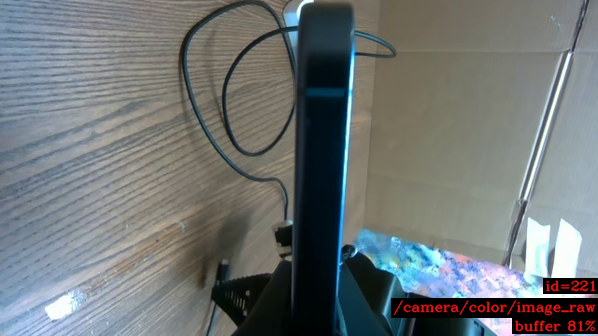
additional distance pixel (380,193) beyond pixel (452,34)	23.6cm
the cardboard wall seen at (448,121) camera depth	83.8cm
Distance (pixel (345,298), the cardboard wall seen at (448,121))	88.1cm
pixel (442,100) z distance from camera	82.8cm
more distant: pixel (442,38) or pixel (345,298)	pixel (442,38)
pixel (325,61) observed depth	5.2cm
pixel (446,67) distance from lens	79.9cm
